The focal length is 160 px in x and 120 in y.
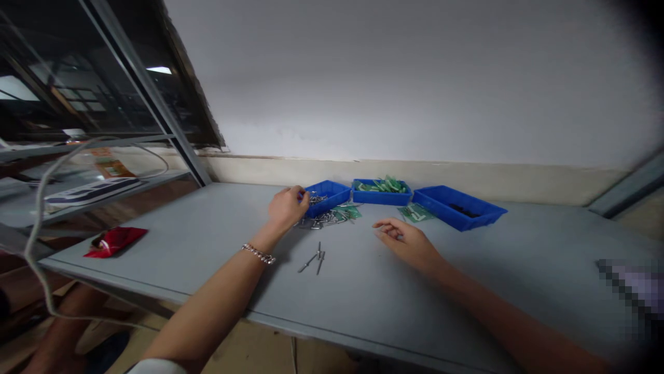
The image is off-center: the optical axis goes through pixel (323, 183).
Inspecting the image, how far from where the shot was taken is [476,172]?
16.14 inches

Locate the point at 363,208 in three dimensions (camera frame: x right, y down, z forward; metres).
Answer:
(0.104, 0.084, 0.411)

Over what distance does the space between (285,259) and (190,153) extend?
547 millimetres

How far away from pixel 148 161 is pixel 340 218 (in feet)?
2.797

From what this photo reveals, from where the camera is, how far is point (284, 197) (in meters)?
0.290

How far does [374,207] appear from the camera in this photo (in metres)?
0.413

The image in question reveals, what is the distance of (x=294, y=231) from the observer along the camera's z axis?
0.338 metres

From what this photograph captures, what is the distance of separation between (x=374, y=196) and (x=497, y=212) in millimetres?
241

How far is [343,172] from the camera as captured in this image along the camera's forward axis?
0.482 meters

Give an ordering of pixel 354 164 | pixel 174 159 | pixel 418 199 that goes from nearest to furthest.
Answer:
pixel 418 199, pixel 354 164, pixel 174 159

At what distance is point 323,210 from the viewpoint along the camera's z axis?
0.389m

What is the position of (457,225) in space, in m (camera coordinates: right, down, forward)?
(0.270, 0.112, 0.322)

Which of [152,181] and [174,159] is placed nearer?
[152,181]

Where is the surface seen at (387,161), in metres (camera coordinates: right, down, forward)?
(0.179, -0.080, 0.445)

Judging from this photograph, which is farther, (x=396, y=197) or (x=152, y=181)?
(x=152, y=181)

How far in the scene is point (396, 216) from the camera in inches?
15.09

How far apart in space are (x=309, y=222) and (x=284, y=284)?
0.149 metres

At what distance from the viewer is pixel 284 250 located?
0.289m

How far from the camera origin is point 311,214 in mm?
366

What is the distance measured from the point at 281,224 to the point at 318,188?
8.59 inches

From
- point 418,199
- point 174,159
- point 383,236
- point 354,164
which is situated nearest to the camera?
point 383,236

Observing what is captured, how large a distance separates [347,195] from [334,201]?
0.047m

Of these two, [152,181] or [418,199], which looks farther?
[152,181]
